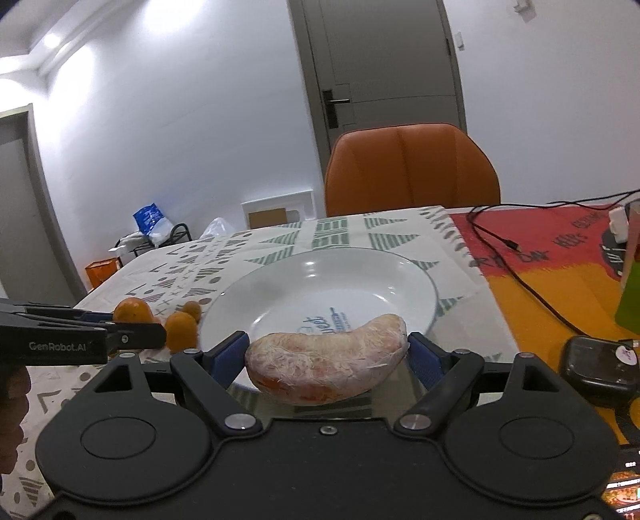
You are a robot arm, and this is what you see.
camera depth of the spot at pixel (x=518, y=367) = 73 mm
distance from camera to the spot at pixel (x=431, y=56) = 1338 mm
foreground pick, the spot at pixel (x=268, y=23) vs the spot at pixel (x=401, y=233) = the spot at pixel (x=401, y=233)
the spot at pixel (x=500, y=268) depth (from camera) = 319 mm
the spot at pixel (x=307, y=67) observed depth = 1443 mm
Distance (the spot at pixel (x=431, y=56), the spot at pixel (x=307, y=67)) = 723 mm
the spot at pixel (x=481, y=88) distance from viewpoint = 1148 mm
